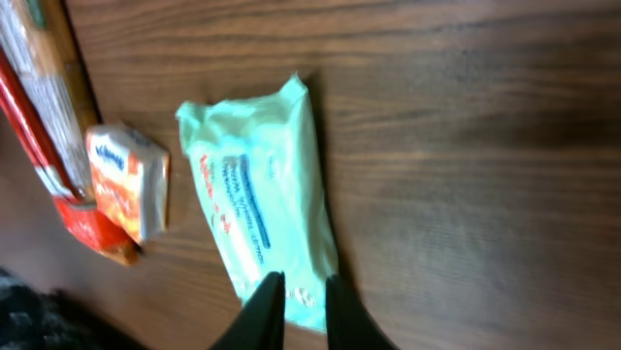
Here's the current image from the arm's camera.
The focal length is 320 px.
is the point at (421, 28) closer than 7 cm to the camera
Reply YES or NO. NO.
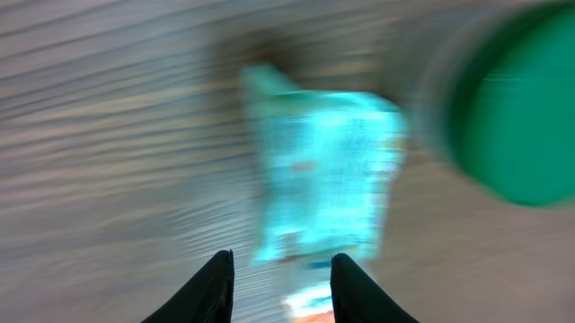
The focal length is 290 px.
is the point at (26, 158) closer than 6 cm to the camera
Reply YES or NO. NO.
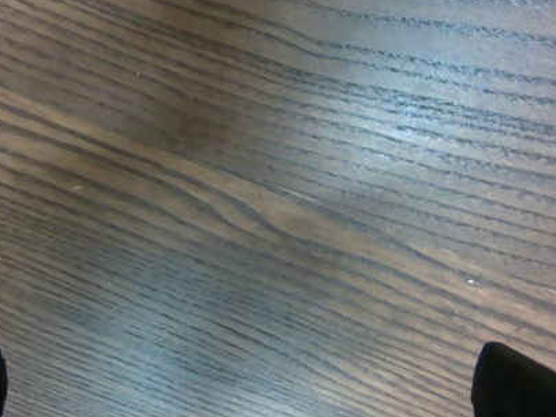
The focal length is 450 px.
is the point at (75, 197) closer than 30 cm to the camera
Reply YES or NO. YES.
